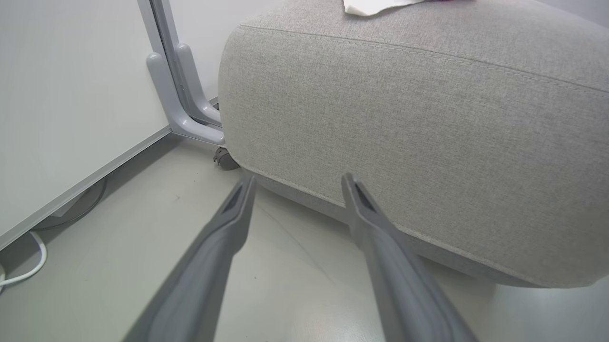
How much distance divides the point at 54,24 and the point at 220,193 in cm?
38.2

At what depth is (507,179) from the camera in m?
0.215

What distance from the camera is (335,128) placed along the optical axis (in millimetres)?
274

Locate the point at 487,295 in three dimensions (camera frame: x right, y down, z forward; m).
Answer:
(0.292, 0.212, 0.359)

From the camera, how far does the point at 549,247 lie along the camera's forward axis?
9.03 inches

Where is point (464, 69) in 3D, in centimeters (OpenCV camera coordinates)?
(14.3, -8.5, 20.4)

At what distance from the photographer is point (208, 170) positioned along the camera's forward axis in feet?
1.846

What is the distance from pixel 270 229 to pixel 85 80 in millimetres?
415

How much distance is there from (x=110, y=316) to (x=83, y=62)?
15.89 inches

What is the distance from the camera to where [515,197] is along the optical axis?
0.220 m

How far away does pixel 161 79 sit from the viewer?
0.503 meters

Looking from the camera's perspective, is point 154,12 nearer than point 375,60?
No

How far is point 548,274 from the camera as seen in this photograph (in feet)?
0.815

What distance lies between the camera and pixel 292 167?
344 millimetres

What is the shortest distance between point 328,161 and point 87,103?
1.418 ft

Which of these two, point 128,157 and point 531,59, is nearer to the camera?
point 531,59

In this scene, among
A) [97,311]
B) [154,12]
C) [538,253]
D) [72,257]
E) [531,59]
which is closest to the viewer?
[531,59]

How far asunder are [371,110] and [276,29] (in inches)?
5.97

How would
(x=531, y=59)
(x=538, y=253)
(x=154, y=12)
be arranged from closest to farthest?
(x=531, y=59)
(x=538, y=253)
(x=154, y=12)

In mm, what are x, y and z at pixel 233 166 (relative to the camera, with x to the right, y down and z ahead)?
(-175, 6, 571)

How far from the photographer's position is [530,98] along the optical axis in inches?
7.43

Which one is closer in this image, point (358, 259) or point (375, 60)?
point (375, 60)

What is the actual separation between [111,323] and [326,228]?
1.205 feet
